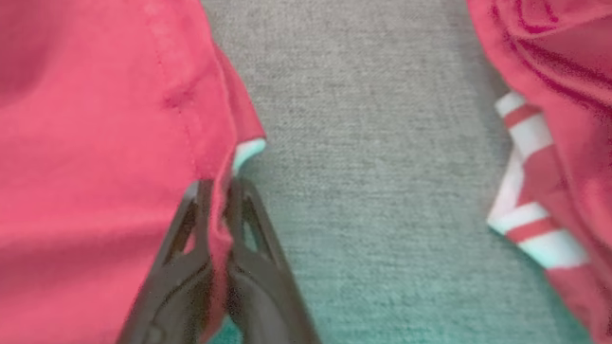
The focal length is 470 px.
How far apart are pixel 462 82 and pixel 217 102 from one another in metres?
0.072

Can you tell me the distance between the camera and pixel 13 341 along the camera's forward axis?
0.282 ft

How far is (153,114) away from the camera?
112mm

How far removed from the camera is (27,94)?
115 millimetres

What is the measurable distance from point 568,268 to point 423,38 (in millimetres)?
78

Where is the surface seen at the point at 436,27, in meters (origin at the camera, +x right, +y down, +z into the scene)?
(0.040, -0.045, 0.154)

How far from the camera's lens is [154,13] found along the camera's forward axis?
4.94 inches

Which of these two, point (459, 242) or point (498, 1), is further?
point (498, 1)

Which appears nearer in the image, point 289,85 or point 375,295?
point 375,295

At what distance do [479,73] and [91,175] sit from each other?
0.111 metres

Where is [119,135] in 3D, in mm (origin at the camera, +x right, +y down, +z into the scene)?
(-45, -9, 108)

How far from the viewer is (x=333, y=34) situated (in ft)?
0.488

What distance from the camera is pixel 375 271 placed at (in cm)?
10.7

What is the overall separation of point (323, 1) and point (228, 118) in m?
0.073

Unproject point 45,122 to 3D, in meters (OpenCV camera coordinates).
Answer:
(-0.066, -0.012, 0.109)

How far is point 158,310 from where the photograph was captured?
0.068 meters

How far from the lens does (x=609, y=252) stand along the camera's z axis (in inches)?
3.85

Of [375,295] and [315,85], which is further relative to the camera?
[315,85]

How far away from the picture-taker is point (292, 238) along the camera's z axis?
10.9 centimetres

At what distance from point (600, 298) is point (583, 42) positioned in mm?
52

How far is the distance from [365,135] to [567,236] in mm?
49
